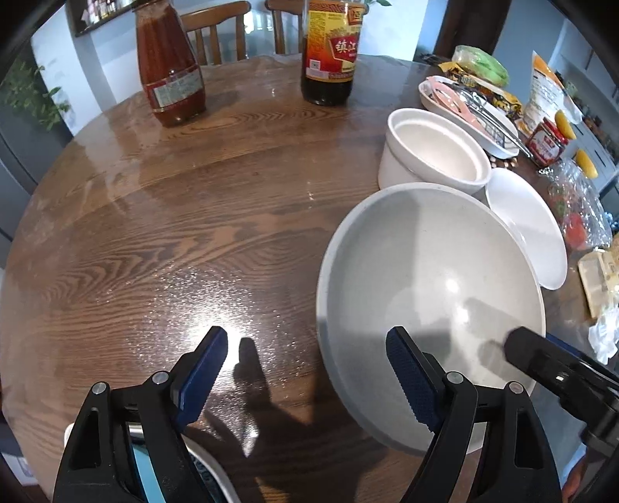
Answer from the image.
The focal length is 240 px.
Q1. Give me the depth of the small deep bowl @ x=433, y=154. (in centimeters)
A1. The range from the camera to the small deep bowl @ x=433, y=154 is 16.8 centimetres.

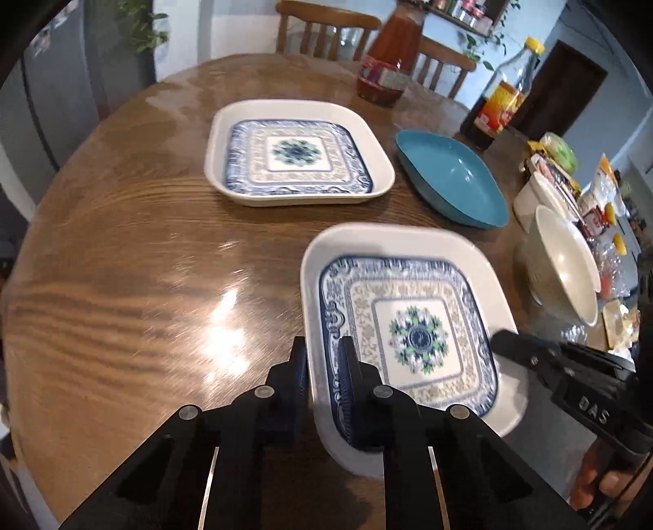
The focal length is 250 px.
Q2. Give me the depth of pixel x=257, y=138. (in centimeters)
A2. The range from the camera to pixel x=257, y=138 is 19.8 centimetres.

